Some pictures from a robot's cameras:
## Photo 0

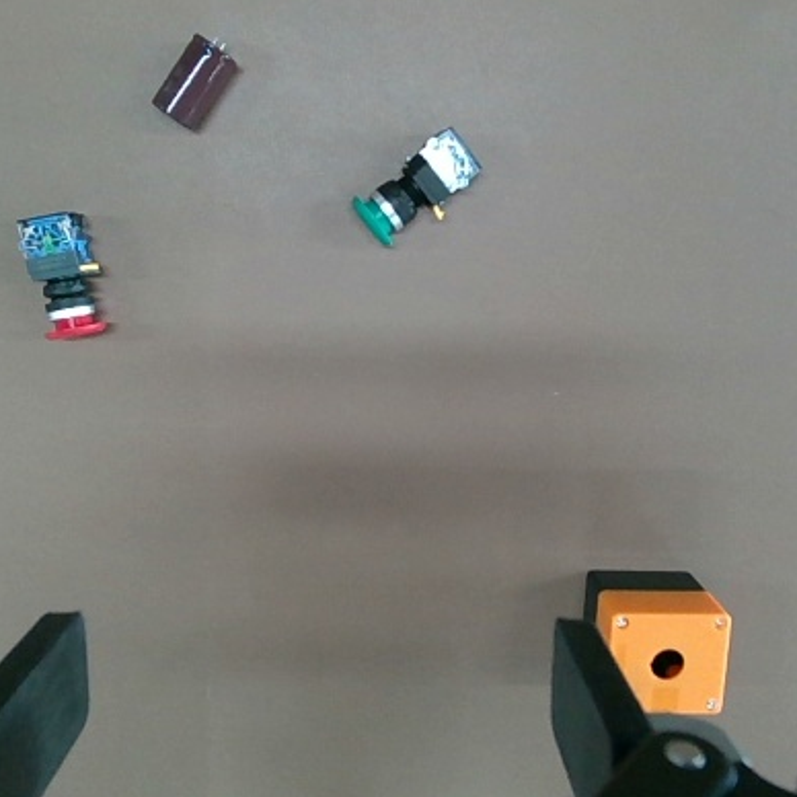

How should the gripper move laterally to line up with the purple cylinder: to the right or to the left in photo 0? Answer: Left.
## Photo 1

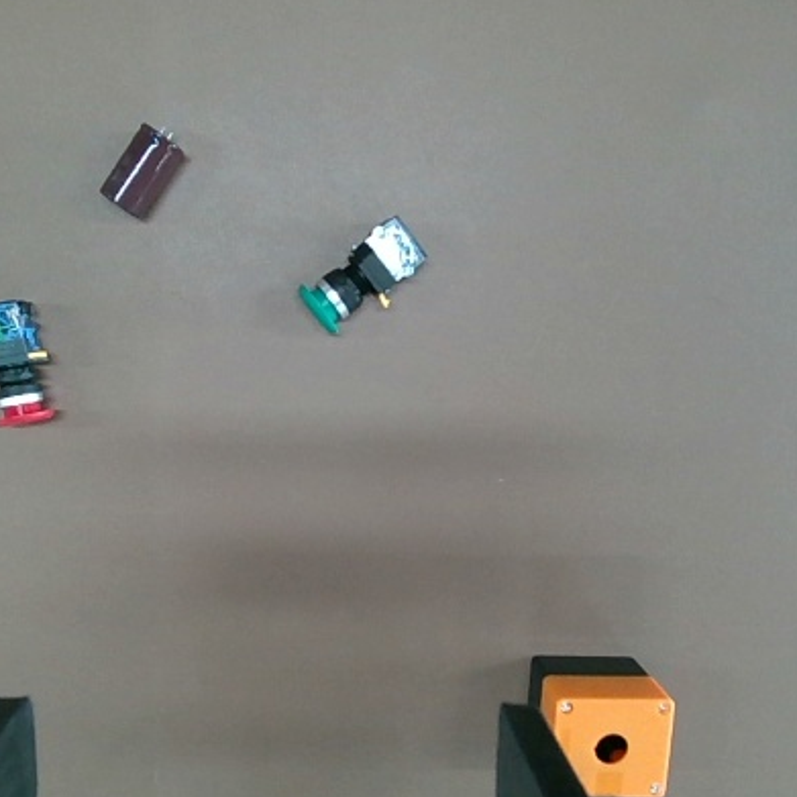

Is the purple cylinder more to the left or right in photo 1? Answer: Left.
